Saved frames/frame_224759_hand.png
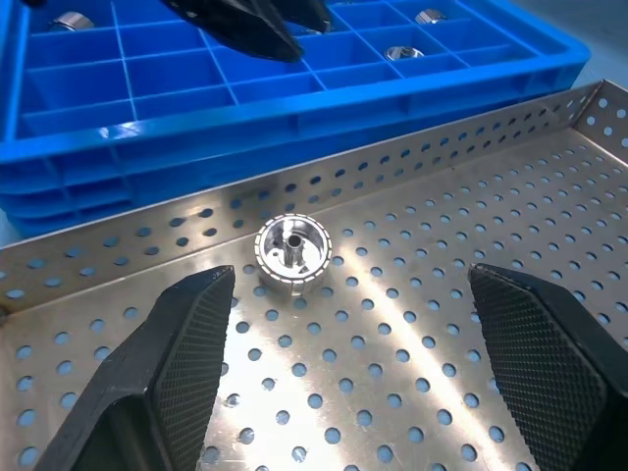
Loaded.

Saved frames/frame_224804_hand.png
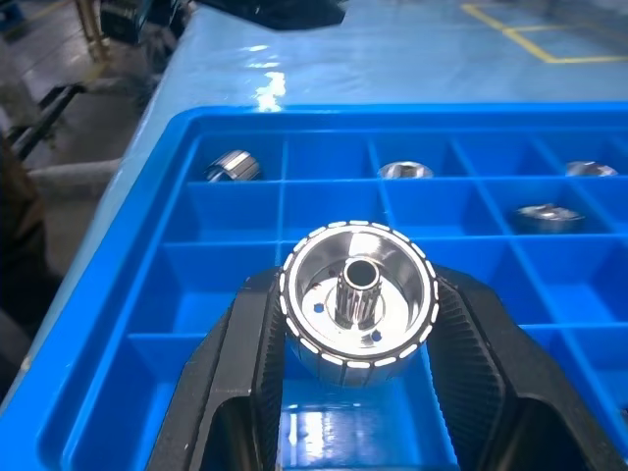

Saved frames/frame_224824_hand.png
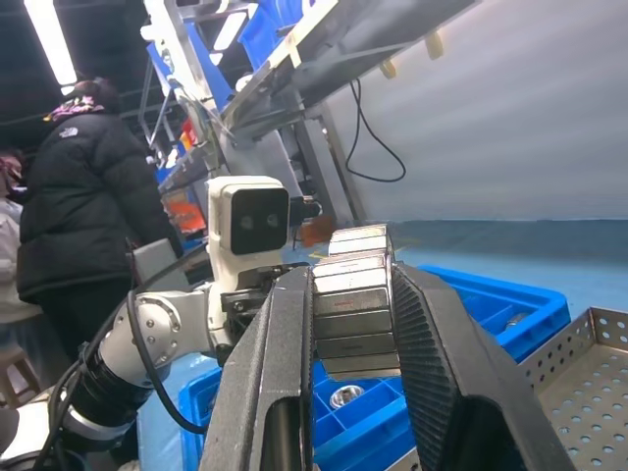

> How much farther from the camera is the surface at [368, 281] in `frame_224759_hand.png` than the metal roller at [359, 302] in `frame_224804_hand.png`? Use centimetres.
13.6 cm
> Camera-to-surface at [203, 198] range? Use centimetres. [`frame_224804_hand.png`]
20.8 cm
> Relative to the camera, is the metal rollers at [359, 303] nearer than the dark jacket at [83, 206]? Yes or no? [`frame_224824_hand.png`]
yes
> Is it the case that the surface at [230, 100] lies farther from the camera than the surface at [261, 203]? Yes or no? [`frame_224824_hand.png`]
yes
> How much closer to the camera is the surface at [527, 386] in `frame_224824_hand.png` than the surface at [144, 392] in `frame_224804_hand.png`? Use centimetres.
7.6 cm
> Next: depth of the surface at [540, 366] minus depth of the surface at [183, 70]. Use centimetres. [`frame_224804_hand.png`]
-40.7 cm
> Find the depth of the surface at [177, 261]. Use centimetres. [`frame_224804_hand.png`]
17.6 cm
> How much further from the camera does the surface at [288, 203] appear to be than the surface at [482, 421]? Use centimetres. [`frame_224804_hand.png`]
14.6 cm
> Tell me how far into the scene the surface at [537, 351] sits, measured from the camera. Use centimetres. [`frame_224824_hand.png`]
32.5 cm
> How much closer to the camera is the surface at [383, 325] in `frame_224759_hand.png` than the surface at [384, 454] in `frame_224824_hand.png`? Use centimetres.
9.1 cm
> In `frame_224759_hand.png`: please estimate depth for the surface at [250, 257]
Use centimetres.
21.6 cm
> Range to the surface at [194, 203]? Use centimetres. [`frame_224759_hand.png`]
18.8 cm
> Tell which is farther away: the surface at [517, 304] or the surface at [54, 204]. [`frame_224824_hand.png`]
the surface at [54, 204]
